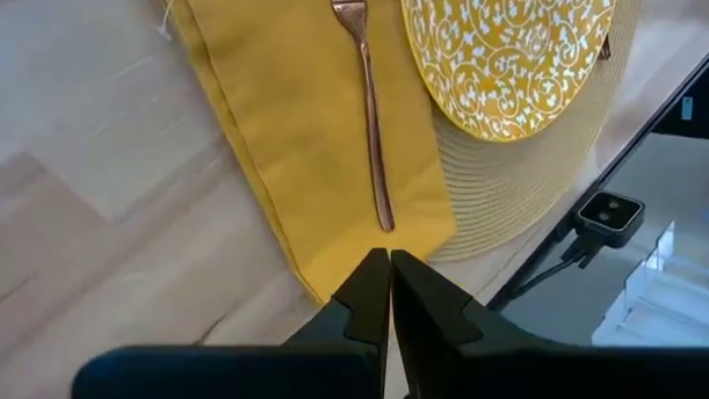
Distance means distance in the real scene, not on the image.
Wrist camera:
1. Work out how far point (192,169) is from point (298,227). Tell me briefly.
~6.7cm
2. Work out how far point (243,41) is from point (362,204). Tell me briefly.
~11.8cm
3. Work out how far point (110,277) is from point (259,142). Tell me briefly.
~9.9cm
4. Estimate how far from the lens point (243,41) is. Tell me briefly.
Close to 16.9cm.
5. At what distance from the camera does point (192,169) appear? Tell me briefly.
It's roughly 18.4cm from the lens.
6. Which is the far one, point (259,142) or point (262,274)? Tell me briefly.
Point (262,274), it's more distant.
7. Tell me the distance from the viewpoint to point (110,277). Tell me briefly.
Somewhere near 18.2cm.
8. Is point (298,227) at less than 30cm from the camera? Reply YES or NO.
YES
